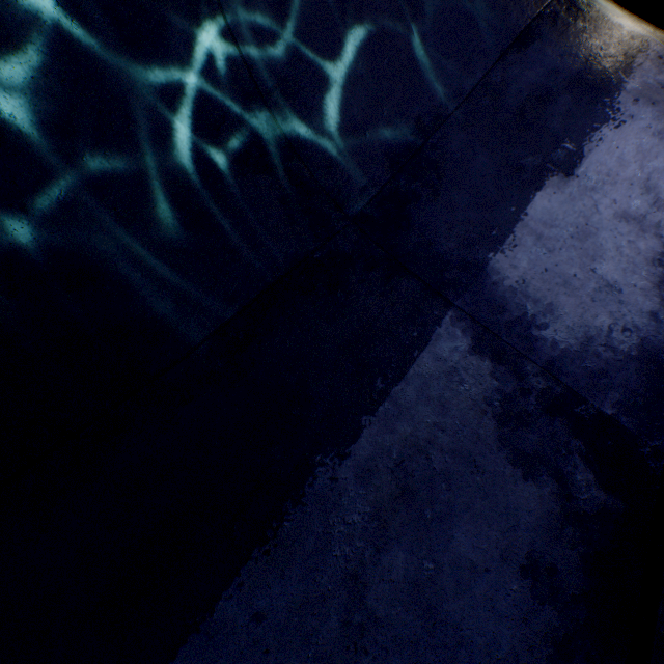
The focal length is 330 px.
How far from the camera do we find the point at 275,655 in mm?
1262

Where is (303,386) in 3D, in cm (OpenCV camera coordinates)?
(-16, 30, 185)

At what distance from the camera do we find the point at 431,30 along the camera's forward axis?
2.69 meters

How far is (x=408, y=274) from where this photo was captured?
7.80 feet

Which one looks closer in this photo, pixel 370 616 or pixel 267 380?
pixel 370 616

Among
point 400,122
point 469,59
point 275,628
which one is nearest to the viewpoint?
point 275,628

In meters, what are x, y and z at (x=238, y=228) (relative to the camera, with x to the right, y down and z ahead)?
(-0.58, -0.64, 2.05)

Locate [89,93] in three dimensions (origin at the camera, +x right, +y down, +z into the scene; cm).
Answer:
(-119, -117, 163)

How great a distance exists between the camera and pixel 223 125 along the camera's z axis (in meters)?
2.06

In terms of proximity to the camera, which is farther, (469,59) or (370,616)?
(469,59)

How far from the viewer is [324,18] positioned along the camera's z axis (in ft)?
7.62

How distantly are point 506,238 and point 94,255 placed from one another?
2.65 m

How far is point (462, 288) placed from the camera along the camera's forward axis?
2375 millimetres

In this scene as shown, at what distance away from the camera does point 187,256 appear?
1878 mm

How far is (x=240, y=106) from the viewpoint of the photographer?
212cm

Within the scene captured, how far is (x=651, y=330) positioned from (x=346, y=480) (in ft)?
7.69

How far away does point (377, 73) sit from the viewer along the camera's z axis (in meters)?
2.55

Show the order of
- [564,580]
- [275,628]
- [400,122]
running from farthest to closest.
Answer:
[400,122]
[564,580]
[275,628]

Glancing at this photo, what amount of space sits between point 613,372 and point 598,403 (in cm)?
25

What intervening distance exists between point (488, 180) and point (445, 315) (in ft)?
4.04

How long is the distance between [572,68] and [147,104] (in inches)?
132

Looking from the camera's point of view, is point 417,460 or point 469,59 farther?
point 469,59

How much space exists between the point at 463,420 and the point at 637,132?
282 centimetres
